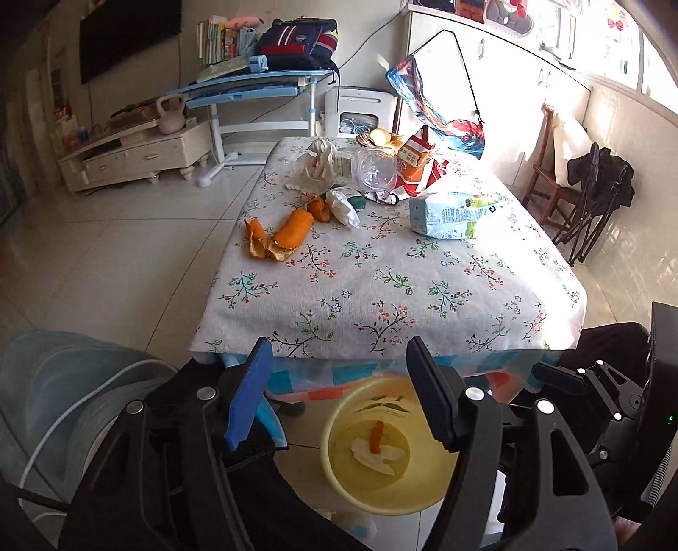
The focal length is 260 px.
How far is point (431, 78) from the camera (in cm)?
94.6
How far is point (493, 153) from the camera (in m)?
1.183
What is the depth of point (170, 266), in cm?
84.7
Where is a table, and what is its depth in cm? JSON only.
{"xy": [382, 288], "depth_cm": 25.4}
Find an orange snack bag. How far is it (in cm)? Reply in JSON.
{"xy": [418, 159], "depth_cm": 30.4}
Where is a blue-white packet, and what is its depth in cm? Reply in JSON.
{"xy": [449, 214], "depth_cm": 30.2}
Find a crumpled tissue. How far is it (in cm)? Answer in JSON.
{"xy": [343, 208], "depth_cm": 30.1}
